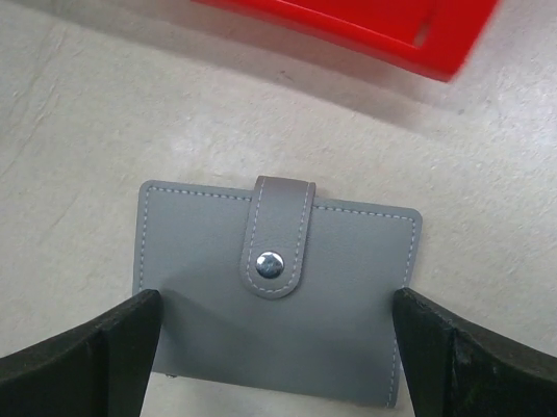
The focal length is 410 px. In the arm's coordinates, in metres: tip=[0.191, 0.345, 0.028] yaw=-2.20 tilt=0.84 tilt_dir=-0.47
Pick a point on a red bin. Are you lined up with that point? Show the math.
Red bin: at (426, 36)
Going straight down, the gripper lands at: (276, 298)
Gap right in the image ≈ 0.047 m
Gap up in the image ≈ 0.080 m
Image right, in the arm's axes = (cos(yaw), sin(yaw)) = (cos(-2.20), sin(-2.20)) = (-0.589, -0.808)
Image up, in the arm's axes = (-sin(yaw), cos(yaw)) = (0.808, -0.589)
Move = gap right · image right + gap up · image up = 0.047 · (-0.589, -0.808) + 0.080 · (0.808, -0.589) = (0.037, -0.085) m
Goal = tip + move = (0.191, 0.345) + (0.037, -0.085) = (0.228, 0.260) m
Distance to move = √(0.037² + (-0.085)²) = 0.093 m
Lined up (within 0.02 m)? 0.093 ≥ 0.02, so no
